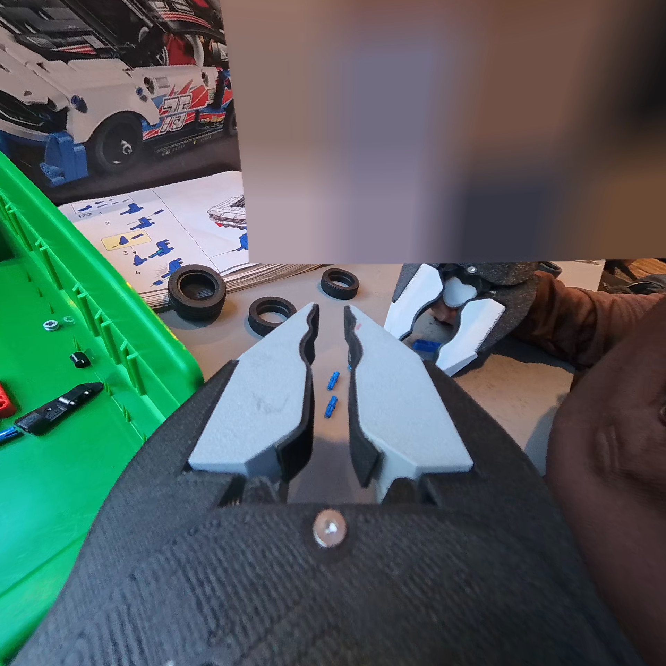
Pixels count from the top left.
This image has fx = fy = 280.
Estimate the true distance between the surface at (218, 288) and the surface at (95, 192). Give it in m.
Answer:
0.230 m
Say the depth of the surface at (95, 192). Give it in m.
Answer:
0.317 m
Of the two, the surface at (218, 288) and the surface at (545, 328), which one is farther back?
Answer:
the surface at (545, 328)
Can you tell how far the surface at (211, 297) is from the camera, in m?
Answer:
0.226 m
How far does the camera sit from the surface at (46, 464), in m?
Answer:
0.139 m
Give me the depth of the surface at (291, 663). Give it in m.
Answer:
0.037 m
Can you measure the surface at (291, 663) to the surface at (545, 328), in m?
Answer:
0.339 m
